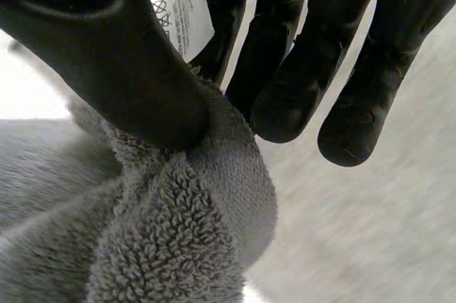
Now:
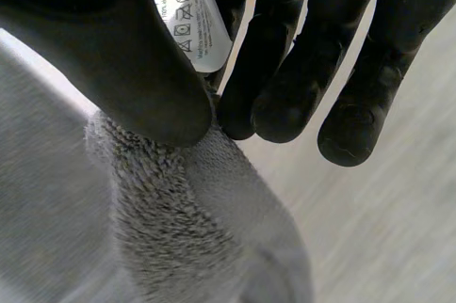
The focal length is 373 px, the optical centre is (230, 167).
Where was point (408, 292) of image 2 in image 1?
[308, 184]
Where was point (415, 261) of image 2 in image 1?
[318, 160]
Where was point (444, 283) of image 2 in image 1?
[335, 179]
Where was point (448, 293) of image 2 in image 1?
[337, 187]
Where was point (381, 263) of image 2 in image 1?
[291, 160]
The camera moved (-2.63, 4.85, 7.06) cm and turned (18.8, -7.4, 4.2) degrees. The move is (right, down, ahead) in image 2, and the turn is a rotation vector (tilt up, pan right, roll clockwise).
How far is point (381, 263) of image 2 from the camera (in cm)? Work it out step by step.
Match in image 1: (291, 160)
Lens distortion: small
Without the rotation = (291, 160) rotated by (-18.8, 7.4, -4.2) degrees = (350, 281)
Disparity in x = 350 - 381 = -31 px
Pixels from centre = 350 - 230 = 120 px
Depth = (focal length * move right - pixels from centre * move ahead) / disparity = (373 * (-2.63) - 120 * 7.06) / (-31) = (-980.99 - 847.2) / (-31) = -1828.19 / (-31) = 59.0 cm
